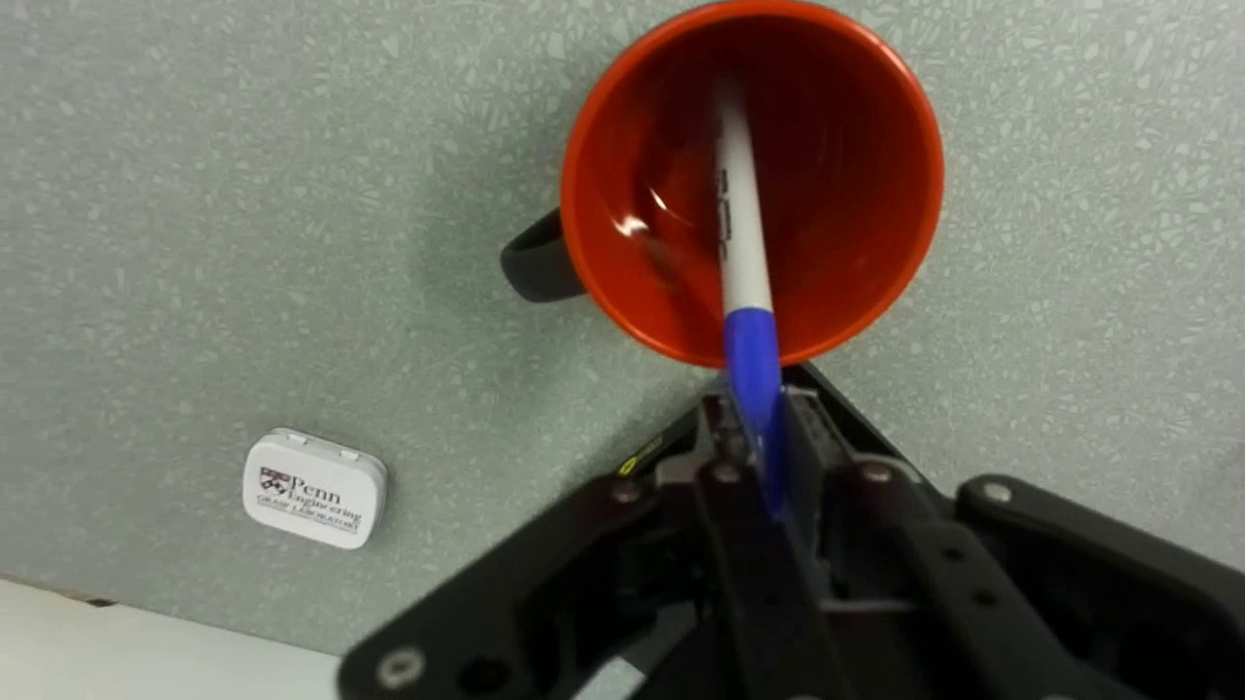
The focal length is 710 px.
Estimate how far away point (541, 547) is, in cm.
10.6
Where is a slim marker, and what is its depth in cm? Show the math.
Position in the image: (745, 233)
Edges: (722, 302), (770, 298)
Span in pixels = √((770 − 722)² + (302 − 298)²) = 48 px
True span ≈ 1.2 cm
Distance from the camera = focal length × true span ÷ span in pixels = 710 × 1.2 ÷ 48 = 17.8 cm
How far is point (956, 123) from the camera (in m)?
0.23
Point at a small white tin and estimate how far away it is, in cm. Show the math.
Position in the image: (316, 487)
Edges: (244, 466), (383, 510)
Span in pixels = √((383 − 244)² + (510 − 466)²) = 146 px
True span ≈ 6.3 cm
Distance from the camera = focal length × true span ÷ span in pixels = 710 × 6.3 ÷ 146 = 30.6 cm
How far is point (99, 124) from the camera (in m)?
0.26
